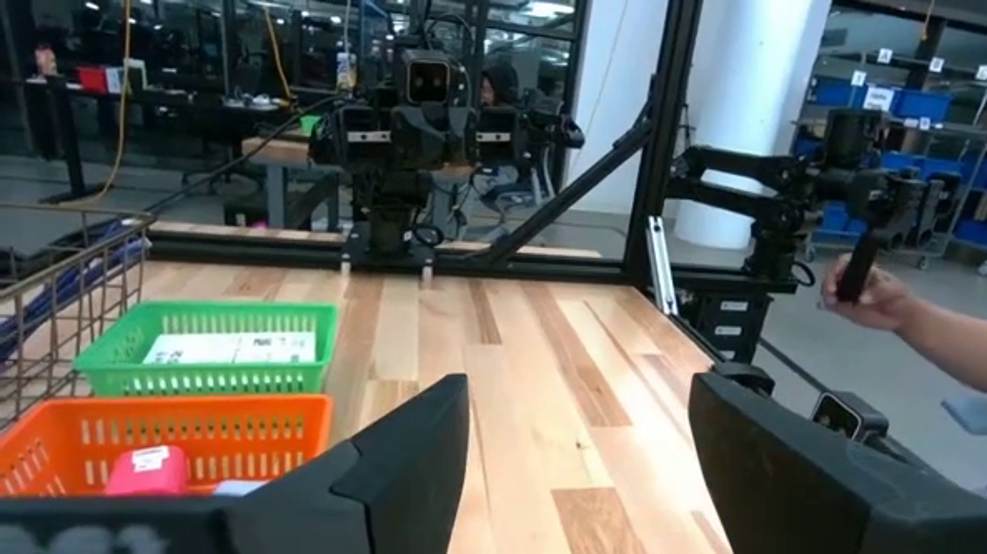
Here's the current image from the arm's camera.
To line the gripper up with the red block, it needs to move 214 millimetres to the left.
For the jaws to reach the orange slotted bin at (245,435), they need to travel 185 millimetres to the left, 127 millimetres down and 178 millimetres forward.
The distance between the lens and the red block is 282 millimetres.
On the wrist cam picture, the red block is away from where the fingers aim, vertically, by 124 millimetres down.
